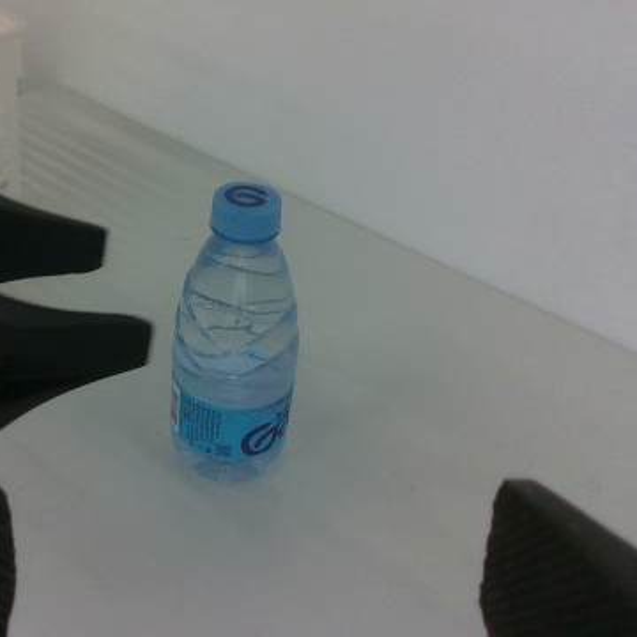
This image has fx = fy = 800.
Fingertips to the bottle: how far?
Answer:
25.2 cm
